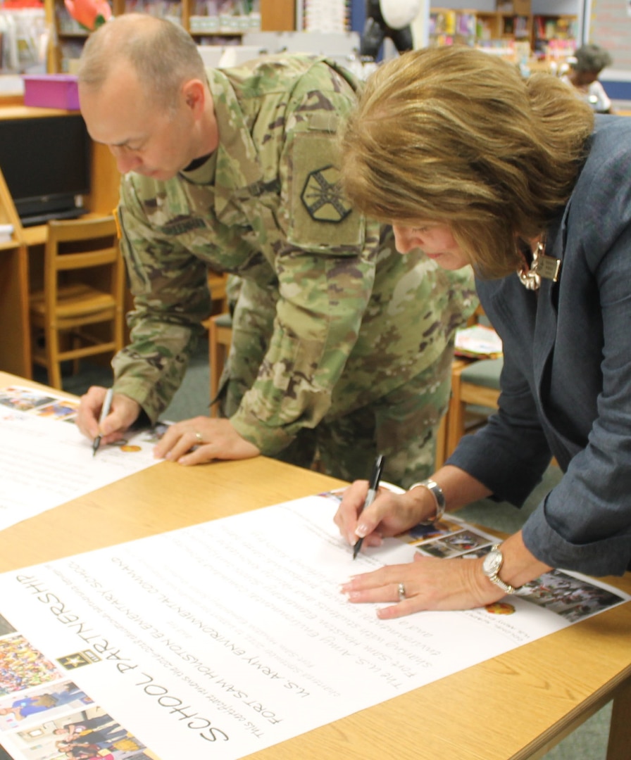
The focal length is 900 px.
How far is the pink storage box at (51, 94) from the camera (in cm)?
434.8
